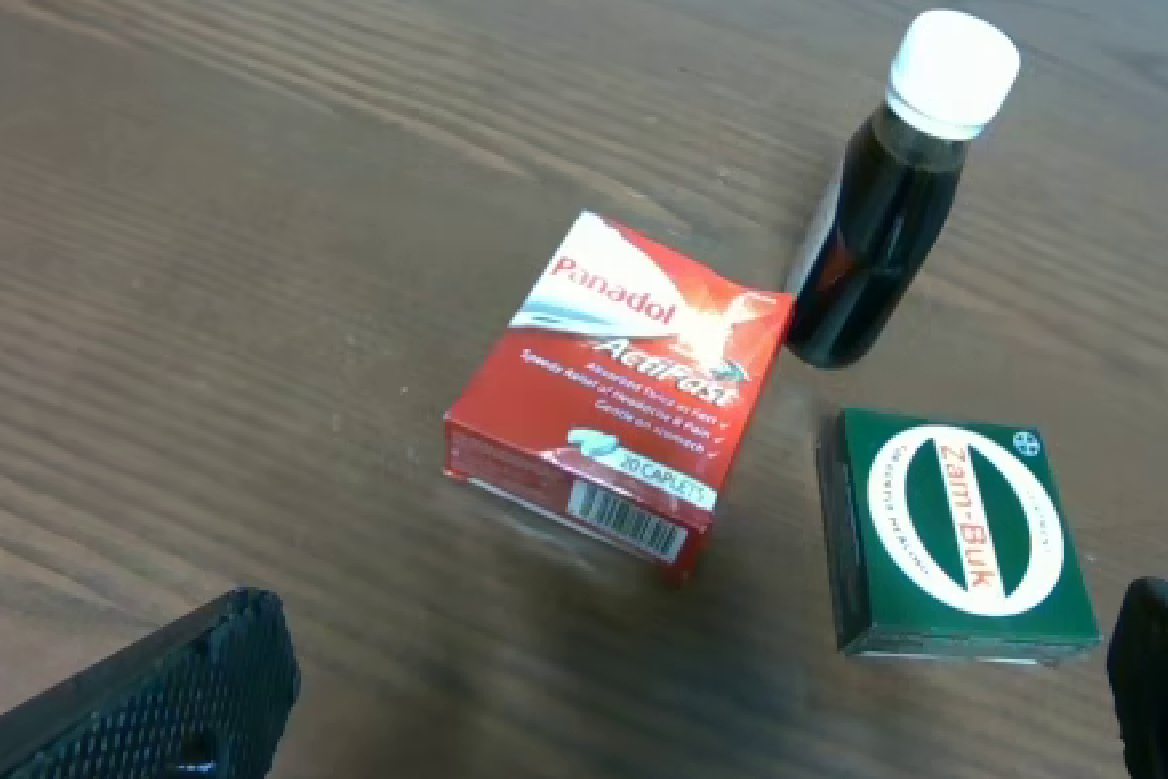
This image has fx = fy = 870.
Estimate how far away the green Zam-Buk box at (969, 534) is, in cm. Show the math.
Physical size ≈ 6.5 cm
Edge pixels: (828, 534), (1068, 534)
Size in pixels = 1068 − 828 = 240 px
Depth = focal length × physical size / size in pixels = 870 × 6.5 / 240 = 23.6 cm
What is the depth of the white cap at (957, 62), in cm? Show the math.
Physical size ≈ 3.2 cm
Edge pixels: (928, 131), (975, 21)
Size in pixels = √((975 − 928)² + (131 − 21)²) = 120 px
Depth = focal length × physical size / size in pixels = 870 × 3.2 / 120 = 23.2 cm
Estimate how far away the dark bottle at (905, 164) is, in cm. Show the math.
Physical size ≈ 11.4 cm
Edge pixels: (811, 360), (975, 19)
Size in pixels = √((975 − 811)² + (360 − 19)²) = 378 px
Depth = focal length × physical size / size in pixels = 870 × 11.4 / 378 = 26.2 cm
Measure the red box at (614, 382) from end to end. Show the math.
Physical size ≈ 8.6 cm
Edge pixels: (559, 518), (668, 251)
Size in pixels = √((668 − 559)² + (518 − 251)²) = 288 px
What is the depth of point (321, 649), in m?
0.202
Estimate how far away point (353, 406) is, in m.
0.243
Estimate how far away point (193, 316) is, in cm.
25.1
